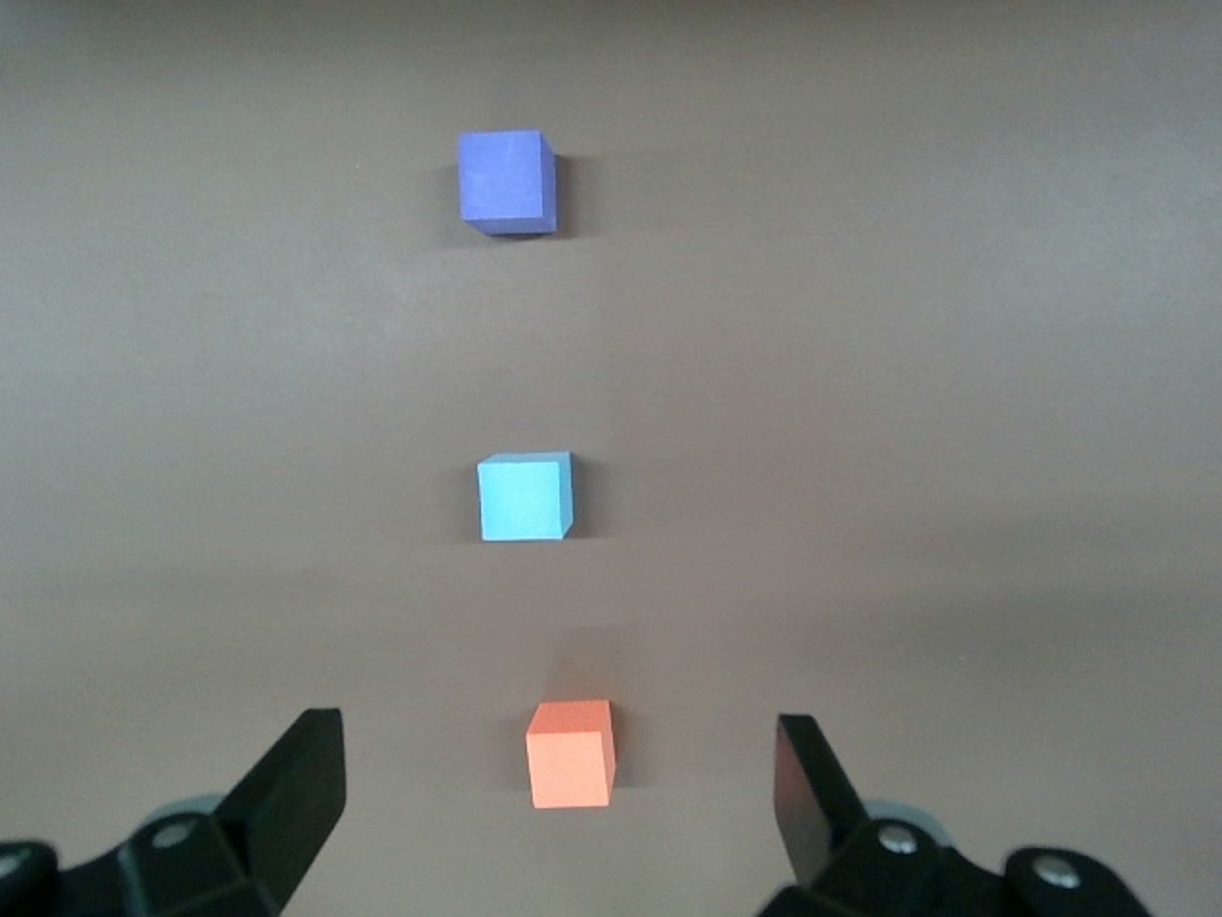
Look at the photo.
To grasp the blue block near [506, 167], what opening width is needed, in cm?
About 6.7 cm across.
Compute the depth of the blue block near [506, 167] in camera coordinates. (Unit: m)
Approximately 0.518 m.
